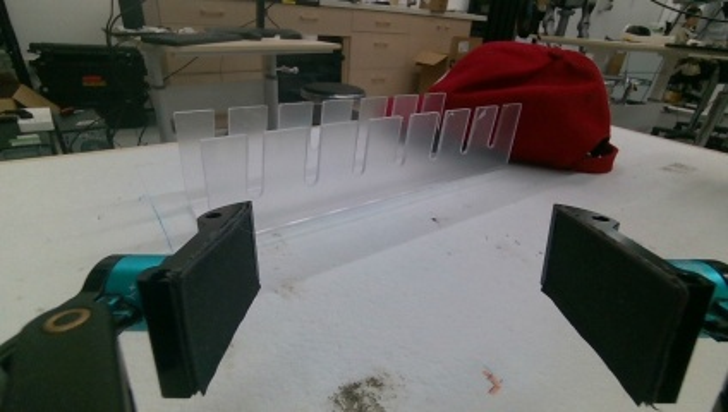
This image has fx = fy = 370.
[request] The cap seen at (x=531, y=103) nearer to the lens than the rack seen at (x=344, y=150)? (Y/N)
[reply] N
[request] The surface at (x=23, y=127) nearer to the lens than the surface at (x=54, y=47)? (Y/N)
[reply] Y
[request] The surface at (x=479, y=249) nearer to the lens than the surface at (x=256, y=392)? (Y/N)
[reply] N
[request] The surface at (x=545, y=212) nearer to the lens than the surface at (x=273, y=19)? (Y/N)
[reply] Y
[request] Find the depth of the surface at (x=488, y=392). In millimeters, please.
[reply] ~147 mm
